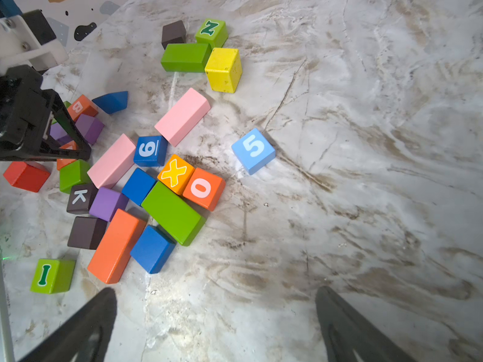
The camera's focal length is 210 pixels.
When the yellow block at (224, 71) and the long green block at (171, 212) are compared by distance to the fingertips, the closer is the long green block.
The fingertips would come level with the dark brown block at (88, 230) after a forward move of ten centimetres.
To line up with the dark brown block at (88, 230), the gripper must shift left.
